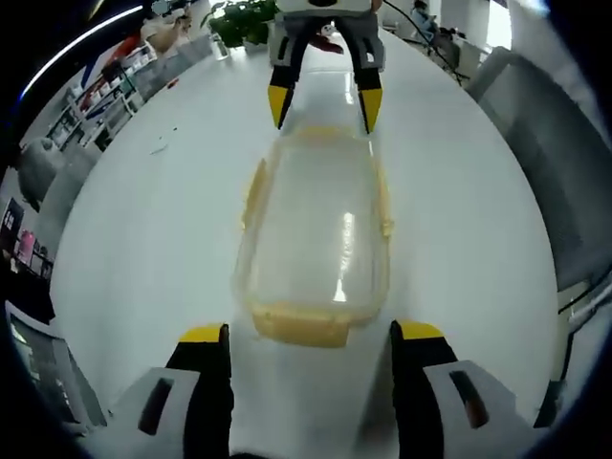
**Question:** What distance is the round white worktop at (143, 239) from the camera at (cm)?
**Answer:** 18.8 cm

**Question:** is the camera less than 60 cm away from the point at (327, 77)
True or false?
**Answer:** true

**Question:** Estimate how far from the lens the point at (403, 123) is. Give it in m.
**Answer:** 0.213 m

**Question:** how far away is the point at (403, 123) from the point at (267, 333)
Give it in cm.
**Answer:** 26.9 cm

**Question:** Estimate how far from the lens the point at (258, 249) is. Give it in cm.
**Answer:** 16.1 cm

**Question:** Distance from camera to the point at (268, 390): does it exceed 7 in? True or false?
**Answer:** false

